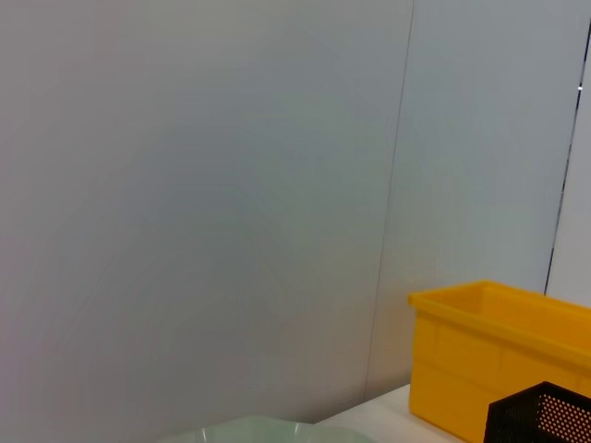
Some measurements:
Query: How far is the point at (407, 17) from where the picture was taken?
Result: 52.6 centimeters.
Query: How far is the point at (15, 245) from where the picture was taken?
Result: 33.2 centimeters.
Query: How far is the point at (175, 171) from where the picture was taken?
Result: 39.2 centimeters.
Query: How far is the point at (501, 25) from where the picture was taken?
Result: 63.5 centimeters.
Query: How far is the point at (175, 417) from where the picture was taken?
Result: 43.4 centimeters.
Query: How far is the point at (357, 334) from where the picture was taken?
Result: 56.5 centimeters.
